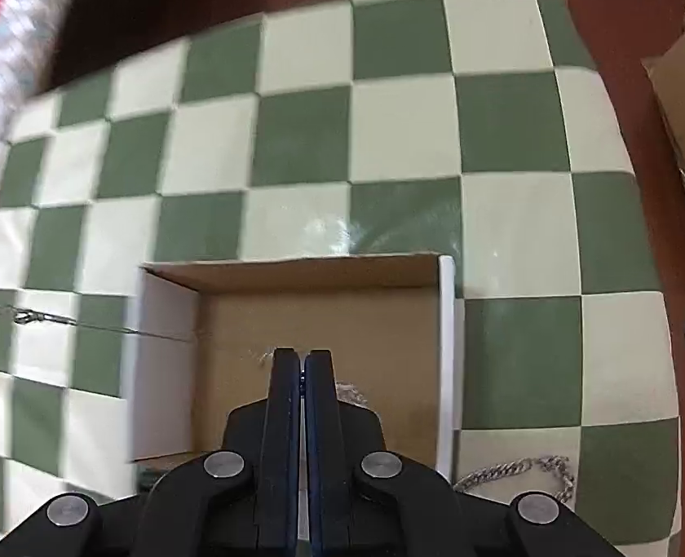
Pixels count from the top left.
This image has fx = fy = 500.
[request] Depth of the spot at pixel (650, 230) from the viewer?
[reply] approximately 69.2 cm
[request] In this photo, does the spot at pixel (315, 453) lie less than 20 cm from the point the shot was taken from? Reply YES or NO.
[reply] YES
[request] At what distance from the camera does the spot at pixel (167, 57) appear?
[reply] approximately 40.8 cm
